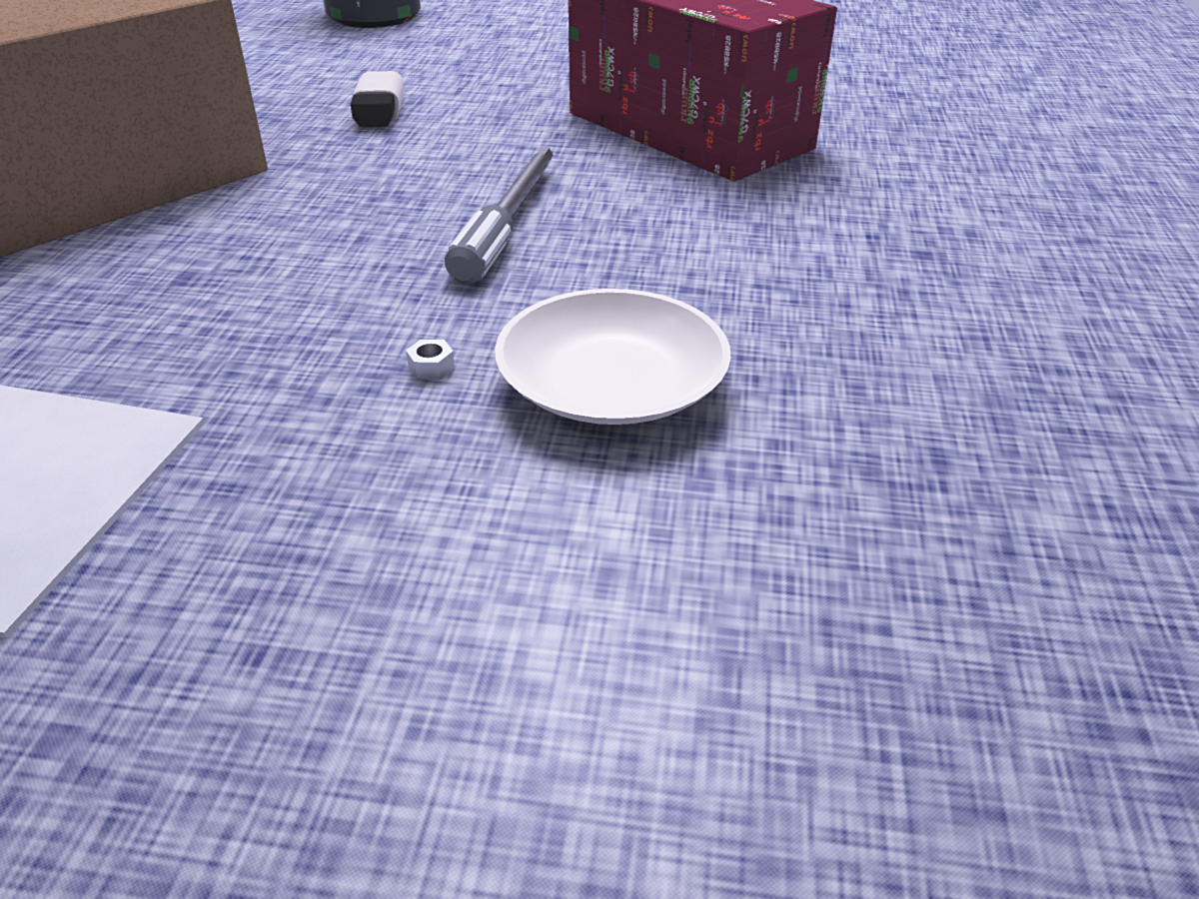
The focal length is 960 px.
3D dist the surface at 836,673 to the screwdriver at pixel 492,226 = 10.5 inches
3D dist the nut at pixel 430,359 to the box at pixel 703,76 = 9.6 inches
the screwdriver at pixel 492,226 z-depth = 17.5 inches
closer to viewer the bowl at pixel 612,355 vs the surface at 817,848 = the surface at 817,848
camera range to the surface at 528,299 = 16.8 inches
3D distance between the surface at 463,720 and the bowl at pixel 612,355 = 6.9 inches
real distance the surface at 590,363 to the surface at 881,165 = 10.4 inches
